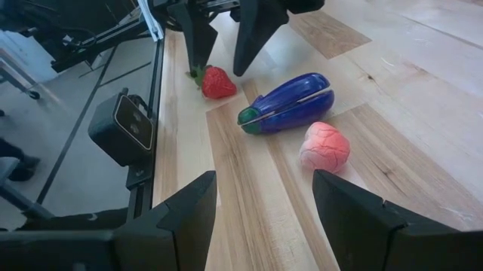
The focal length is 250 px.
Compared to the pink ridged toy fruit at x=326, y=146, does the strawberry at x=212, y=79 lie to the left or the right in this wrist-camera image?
left
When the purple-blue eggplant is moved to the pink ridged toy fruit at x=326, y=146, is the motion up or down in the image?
down
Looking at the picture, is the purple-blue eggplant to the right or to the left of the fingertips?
right
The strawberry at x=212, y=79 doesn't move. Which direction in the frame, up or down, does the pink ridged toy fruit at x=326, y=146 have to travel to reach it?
up
